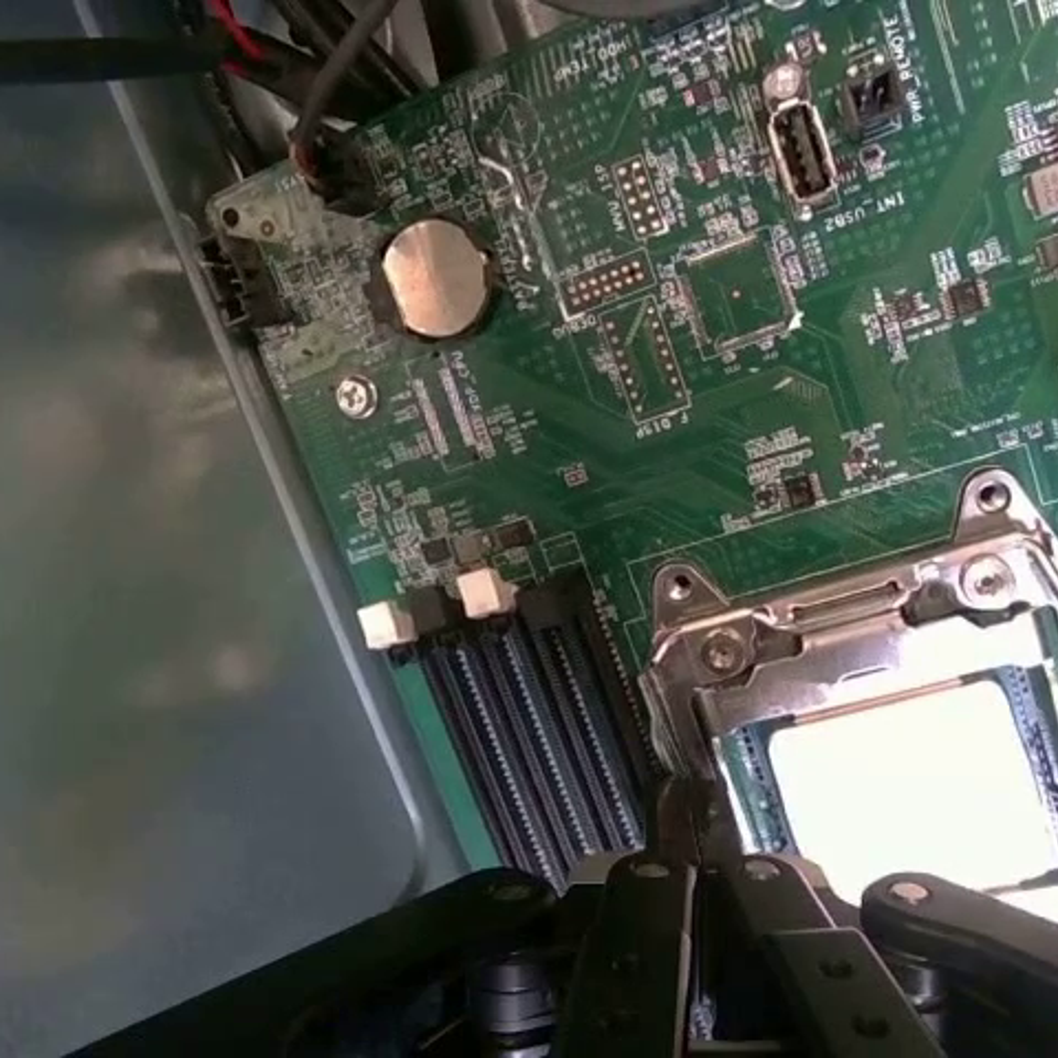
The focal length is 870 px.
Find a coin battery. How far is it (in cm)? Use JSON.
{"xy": [435, 278], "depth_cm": 15.2}
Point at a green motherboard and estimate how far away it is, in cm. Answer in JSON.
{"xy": [644, 373], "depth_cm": 15.4}
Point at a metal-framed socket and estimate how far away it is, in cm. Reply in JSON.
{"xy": [843, 629], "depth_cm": 15.1}
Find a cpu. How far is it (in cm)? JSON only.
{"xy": [920, 779], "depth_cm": 15.3}
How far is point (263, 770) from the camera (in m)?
0.142
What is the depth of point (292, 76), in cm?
14.1
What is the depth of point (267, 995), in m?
0.080
